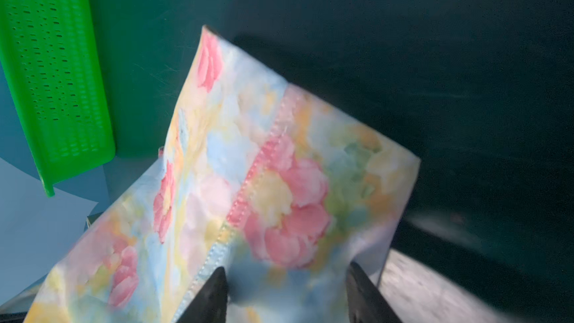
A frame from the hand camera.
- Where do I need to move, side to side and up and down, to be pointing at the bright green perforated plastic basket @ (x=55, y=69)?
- left by 0.294 m and up by 0.045 m
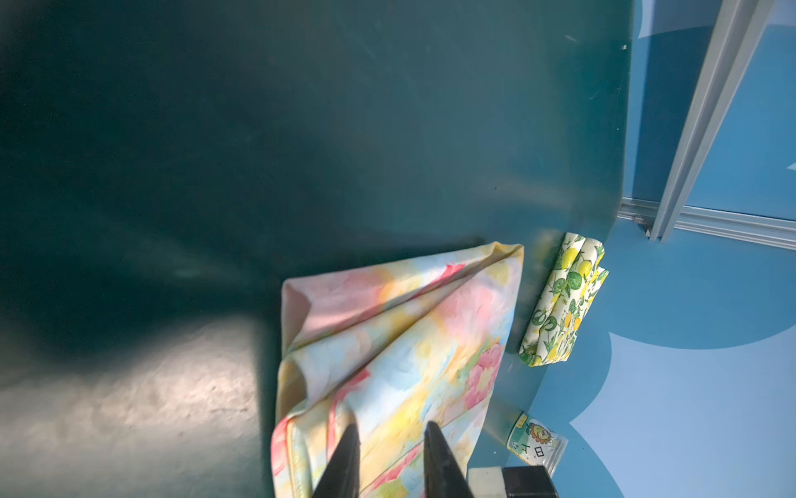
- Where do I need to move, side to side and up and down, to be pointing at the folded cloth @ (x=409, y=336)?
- right by 0.008 m and up by 0.002 m
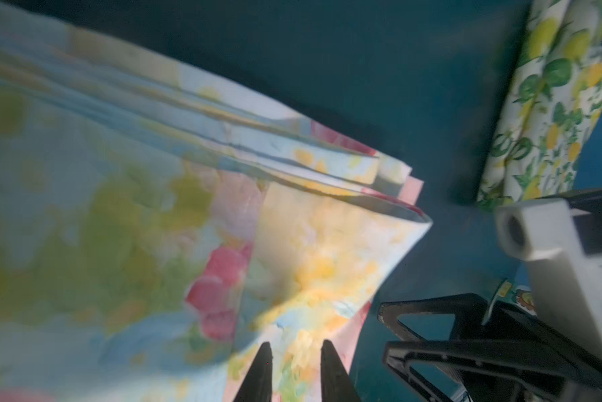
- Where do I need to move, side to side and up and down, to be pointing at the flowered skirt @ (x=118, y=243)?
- left by 0.055 m and up by 0.050 m
